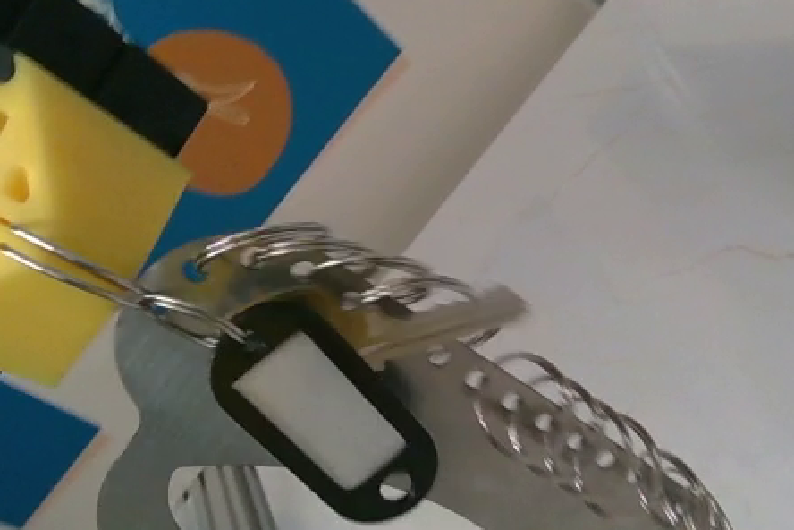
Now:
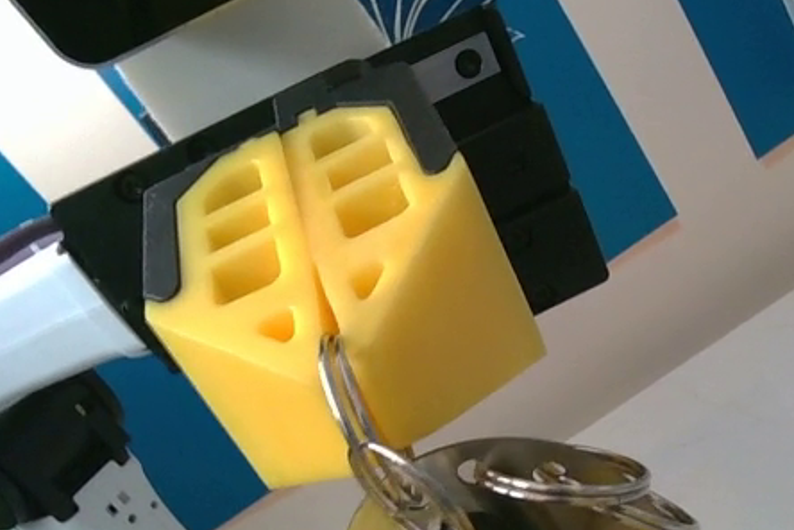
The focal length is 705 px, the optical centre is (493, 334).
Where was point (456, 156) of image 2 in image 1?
moved
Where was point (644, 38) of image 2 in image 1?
out of view
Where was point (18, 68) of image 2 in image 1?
out of view
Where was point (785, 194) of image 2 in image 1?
[501, 5]
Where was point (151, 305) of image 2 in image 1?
moved
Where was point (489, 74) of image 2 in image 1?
moved
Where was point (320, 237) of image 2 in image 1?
moved
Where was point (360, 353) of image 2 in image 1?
moved
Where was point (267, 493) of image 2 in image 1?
[84, 460]
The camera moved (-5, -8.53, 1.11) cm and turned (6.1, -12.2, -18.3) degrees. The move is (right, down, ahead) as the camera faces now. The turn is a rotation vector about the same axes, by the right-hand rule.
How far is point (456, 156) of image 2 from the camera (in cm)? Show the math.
Match in image 1: it moved, so can't triangulate
Depth ≈ 10.0 cm
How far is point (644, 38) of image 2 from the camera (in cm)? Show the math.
Match in image 1: out of view, so can't triangulate
Depth ≈ 73.1 cm
